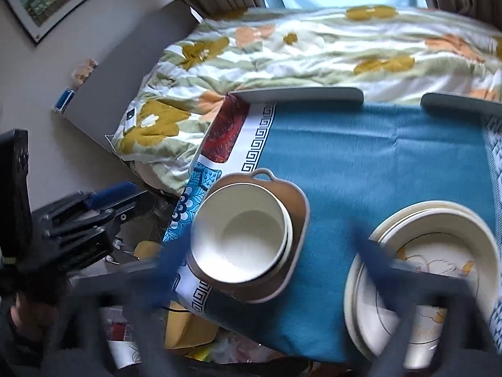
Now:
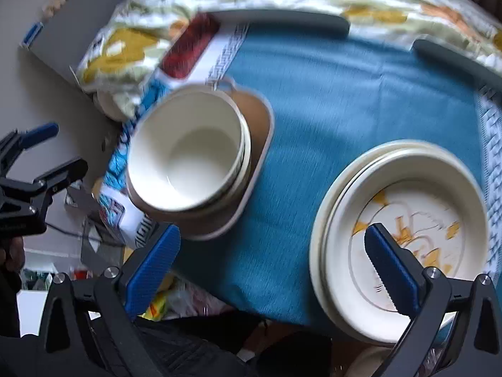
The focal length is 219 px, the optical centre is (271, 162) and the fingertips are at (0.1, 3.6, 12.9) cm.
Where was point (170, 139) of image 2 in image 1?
[223, 222]
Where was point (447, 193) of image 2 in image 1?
[460, 238]
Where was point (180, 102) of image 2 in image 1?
[229, 192]
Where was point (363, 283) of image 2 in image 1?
[388, 324]
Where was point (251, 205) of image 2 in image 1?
[294, 271]
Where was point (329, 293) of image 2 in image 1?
[360, 334]
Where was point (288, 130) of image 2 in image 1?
[321, 206]
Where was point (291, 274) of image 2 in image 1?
[330, 323]
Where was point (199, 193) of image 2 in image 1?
[253, 267]
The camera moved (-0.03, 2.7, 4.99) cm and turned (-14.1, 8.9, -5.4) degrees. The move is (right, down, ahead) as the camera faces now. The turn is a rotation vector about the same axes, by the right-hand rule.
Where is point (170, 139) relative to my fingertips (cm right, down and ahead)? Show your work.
Same point in image 1: (223, 222)
Lens distortion: too large to triangulate
Depth ≈ 22.1 cm
Right of the camera ≈ -11.0 cm
Down from the camera ≈ -2.5 cm
From the fingertips = (right, down, depth) − fingertips = (-11.0, -2.5, 22.1) − (0.1, 3.6, 12.9) = (-11.1, -6.1, 9.2) cm
If I closed now, would that point be between the fingertips? no
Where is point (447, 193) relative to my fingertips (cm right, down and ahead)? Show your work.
Same point in image 1: (460, 238)
Lens distortion: too large to triangulate
Depth ≈ 16.7 cm
Right of the camera ≈ 18.0 cm
Down from the camera ≈ 3.1 cm
From the fingertips = (right, down, depth) − fingertips = (18.0, 3.1, 16.7) − (0.1, 3.6, 12.9) = (17.9, -0.5, 3.8) cm
If I closed now, would that point be between the fingertips? no
